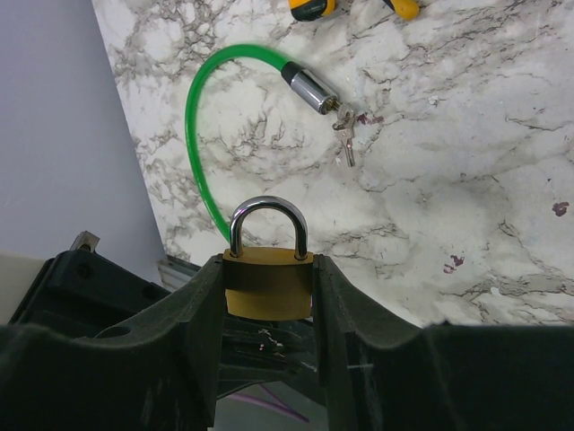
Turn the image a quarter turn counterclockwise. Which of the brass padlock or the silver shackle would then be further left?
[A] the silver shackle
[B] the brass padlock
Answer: [A]
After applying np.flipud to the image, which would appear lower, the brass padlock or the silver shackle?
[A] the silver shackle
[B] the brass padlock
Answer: [A]
